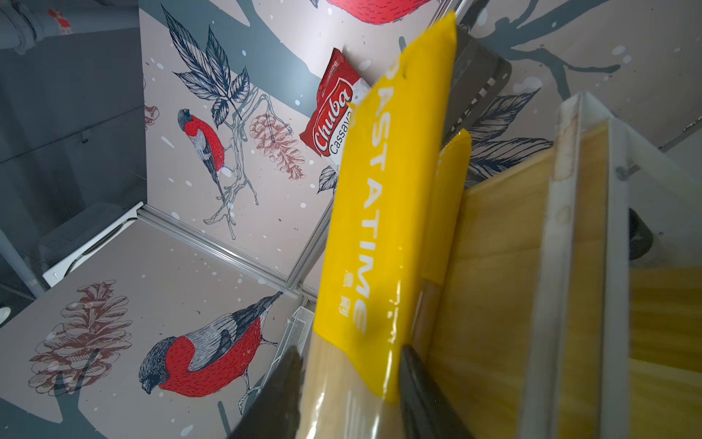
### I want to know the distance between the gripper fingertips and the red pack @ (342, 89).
43 centimeters

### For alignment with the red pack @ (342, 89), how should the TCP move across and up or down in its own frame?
1 centimeter to the left and 8 centimeters up

